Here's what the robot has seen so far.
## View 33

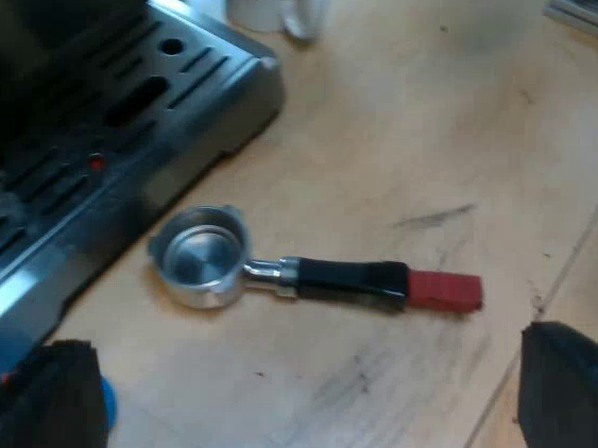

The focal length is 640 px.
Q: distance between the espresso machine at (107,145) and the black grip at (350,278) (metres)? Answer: About 0.18 meters.
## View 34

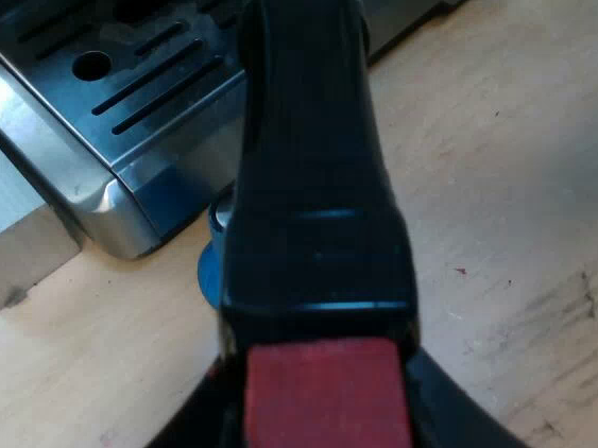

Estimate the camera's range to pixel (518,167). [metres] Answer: About 0.36 meters.
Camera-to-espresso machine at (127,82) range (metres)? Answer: About 0.32 meters.
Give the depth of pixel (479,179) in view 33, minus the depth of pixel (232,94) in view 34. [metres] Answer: 0.18 meters.
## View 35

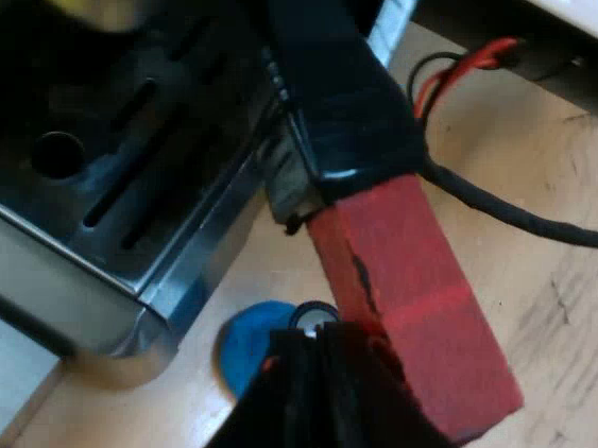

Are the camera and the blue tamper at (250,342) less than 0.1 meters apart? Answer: No.
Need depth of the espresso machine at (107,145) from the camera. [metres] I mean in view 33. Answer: About 0.41 meters.
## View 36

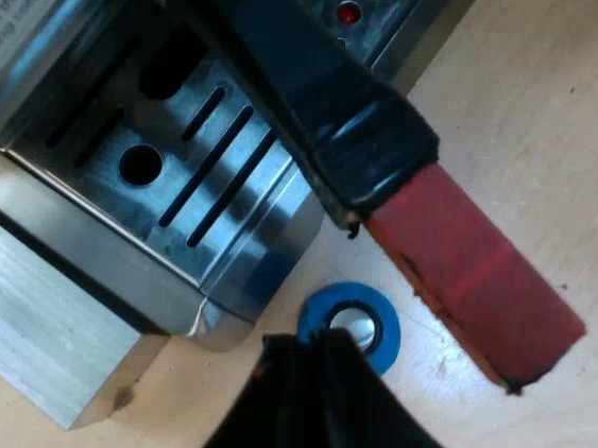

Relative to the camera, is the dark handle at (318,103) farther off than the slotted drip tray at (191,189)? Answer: No.
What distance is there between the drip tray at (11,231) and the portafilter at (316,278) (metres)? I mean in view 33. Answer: About 0.18 meters.
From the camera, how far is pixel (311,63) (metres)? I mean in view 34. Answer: About 0.11 meters.
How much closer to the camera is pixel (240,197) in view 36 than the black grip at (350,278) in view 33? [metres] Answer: 0.13 meters.
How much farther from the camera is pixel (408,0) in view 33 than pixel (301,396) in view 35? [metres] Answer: 0.53 meters.
